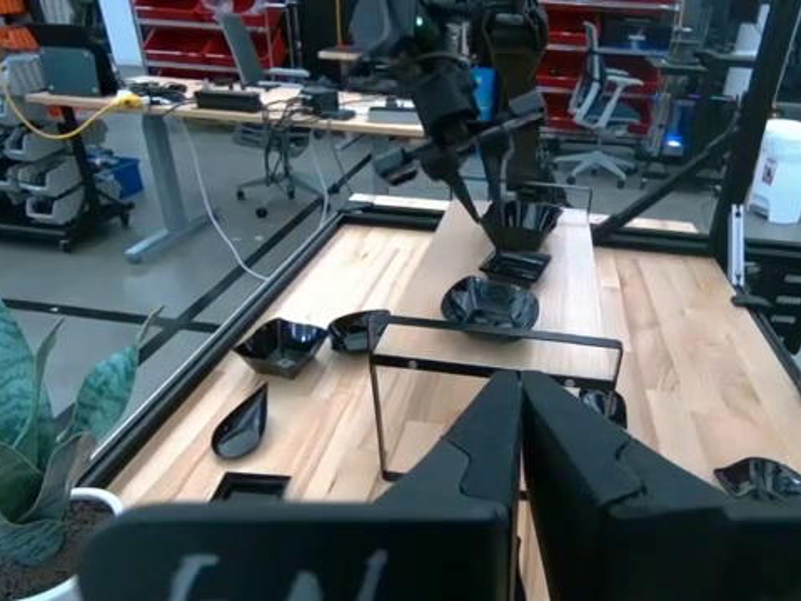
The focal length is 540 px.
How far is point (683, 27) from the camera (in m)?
3.61
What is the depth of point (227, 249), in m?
2.84
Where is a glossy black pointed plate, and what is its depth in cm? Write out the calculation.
Position in the image: (281, 344)
Edge pixels: (256, 371), (303, 324)
Size in pixels = sqrt((303 - 256)^2 + (371 - 324)^2) = 66 px
True size ≈ 8.1 cm
Depth = focal length * true size / size in pixels = 540 * 8.1 / 66 = 66.3 cm
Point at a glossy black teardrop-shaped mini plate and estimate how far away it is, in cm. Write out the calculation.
Position in the image: (241, 428)
Edge pixels: (219, 454), (266, 407)
Size in pixels = sqrt((266 - 219)^2 + (454 - 407)^2) = 66 px
True size ≈ 6.4 cm
Depth = focal length * true size / size in pixels = 540 * 6.4 / 66 = 52.4 cm
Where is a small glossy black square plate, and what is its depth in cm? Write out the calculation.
Position in the image: (511, 266)
Edge pixels: (481, 263), (543, 270)
Size in pixels = sqrt((543 - 481)^2 + (270 - 263)^2) = 62 px
True size ≈ 6.4 cm
Depth = focal length * true size / size in pixels = 540 * 6.4 / 62 = 55.7 cm
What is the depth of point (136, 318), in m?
2.23
